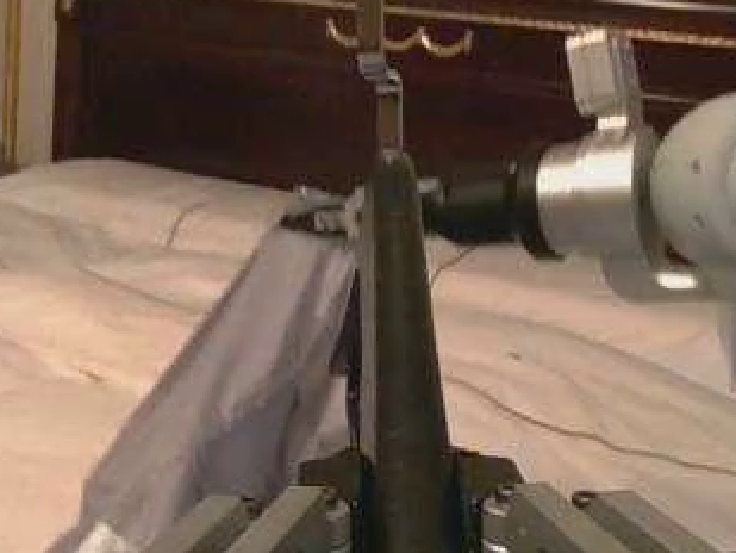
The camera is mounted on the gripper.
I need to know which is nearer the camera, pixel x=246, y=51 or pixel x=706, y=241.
pixel x=706, y=241

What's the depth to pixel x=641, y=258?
~49.3 centimetres

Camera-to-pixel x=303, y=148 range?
~217.9 centimetres

